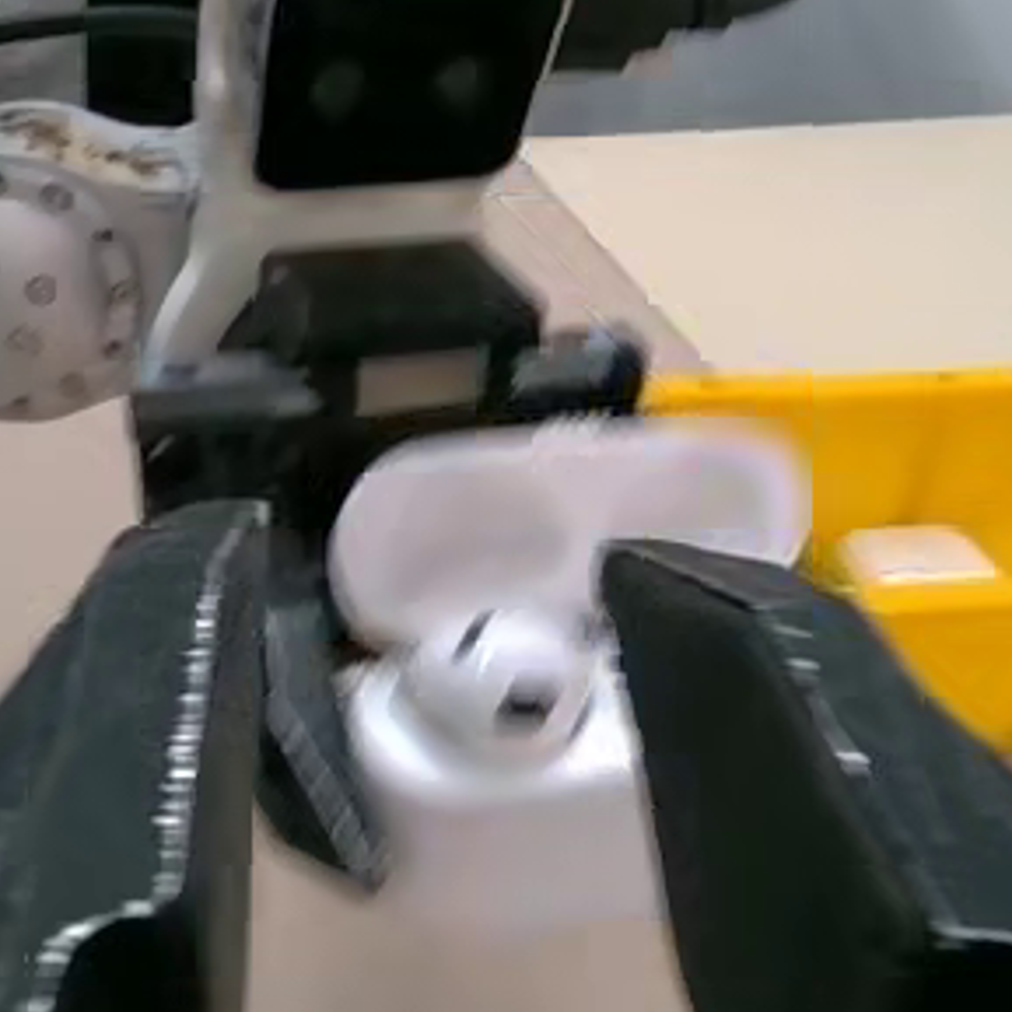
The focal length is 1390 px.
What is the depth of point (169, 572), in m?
0.078
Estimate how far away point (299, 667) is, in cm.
16.5
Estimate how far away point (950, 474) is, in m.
0.465
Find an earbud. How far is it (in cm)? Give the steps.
Position in the image: (498, 681)
Edge pixels: (425, 645), (578, 722)
Apparent size = sqrt((578 - 425)^2 + (722 - 645)^2) = 171 px
True size ≈ 1.9 cm
Depth = focal length * true size / apparent size = 1390 * 1.9 / 171 = 15.4 cm
